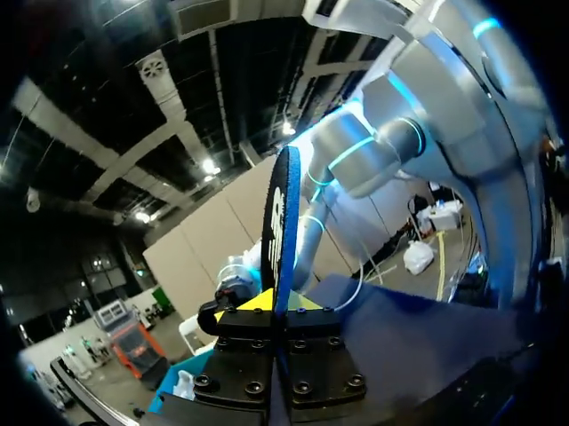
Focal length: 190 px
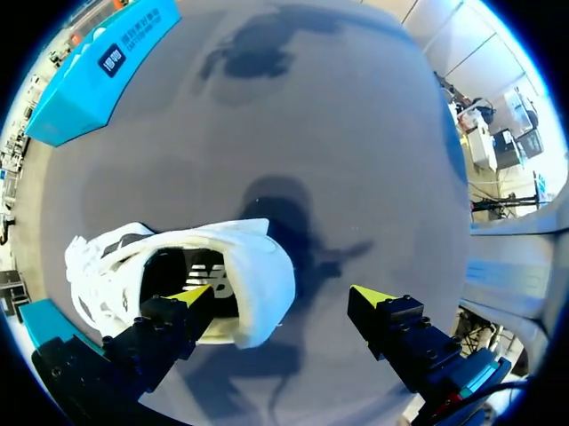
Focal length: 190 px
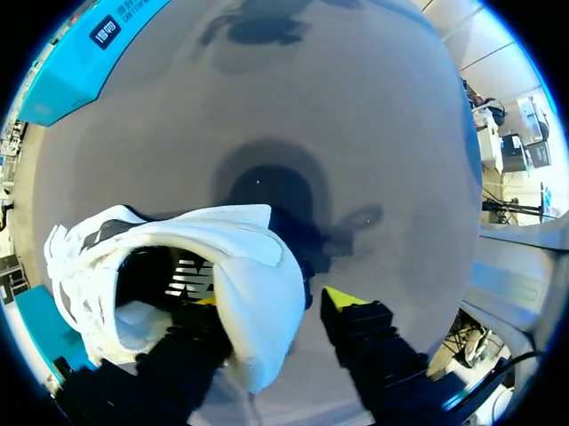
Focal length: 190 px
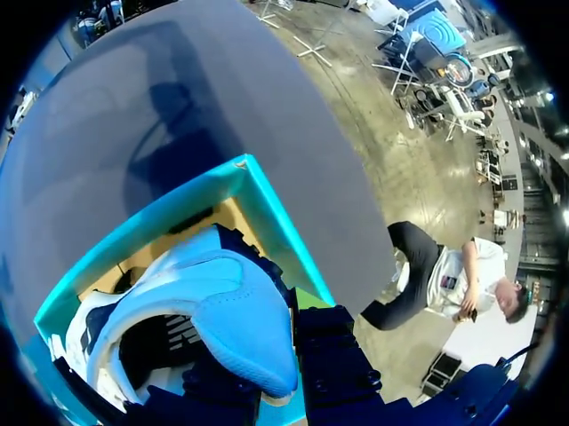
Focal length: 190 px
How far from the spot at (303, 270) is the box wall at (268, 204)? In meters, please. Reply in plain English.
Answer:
They're about 0.06 m apart.
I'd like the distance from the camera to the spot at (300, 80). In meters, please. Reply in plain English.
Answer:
The camera is 0.30 m from the spot at (300, 80).
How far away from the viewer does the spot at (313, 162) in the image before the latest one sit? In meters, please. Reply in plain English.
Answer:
The camera is 0.16 m from the spot at (313, 162) in the image before the latest one.
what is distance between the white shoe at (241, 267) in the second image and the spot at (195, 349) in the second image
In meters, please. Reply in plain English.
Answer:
Best guess: 0.19 m.
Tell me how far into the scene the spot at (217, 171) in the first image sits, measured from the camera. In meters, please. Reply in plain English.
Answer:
Approximately 6.87 m.
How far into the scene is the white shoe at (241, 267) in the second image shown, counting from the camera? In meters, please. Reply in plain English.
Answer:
Estimated at 0.08 m.
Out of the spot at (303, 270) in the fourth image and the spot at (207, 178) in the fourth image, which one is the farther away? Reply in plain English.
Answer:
The spot at (303, 270) in the fourth image is the more distant one.
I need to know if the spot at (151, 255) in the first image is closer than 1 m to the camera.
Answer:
no
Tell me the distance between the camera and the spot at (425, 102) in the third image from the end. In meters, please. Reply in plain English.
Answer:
0.22 m or so.
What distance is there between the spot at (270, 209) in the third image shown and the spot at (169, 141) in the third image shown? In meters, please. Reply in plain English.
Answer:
Looks like 0.12 m.
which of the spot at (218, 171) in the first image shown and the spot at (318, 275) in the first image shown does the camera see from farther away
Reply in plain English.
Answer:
The spot at (218, 171) in the first image shown is more distant.
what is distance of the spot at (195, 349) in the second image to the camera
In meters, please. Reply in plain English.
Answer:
It's about 0.17 m away.
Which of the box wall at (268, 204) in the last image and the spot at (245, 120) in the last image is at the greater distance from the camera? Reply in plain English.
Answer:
Looks like the spot at (245, 120) in the last image.
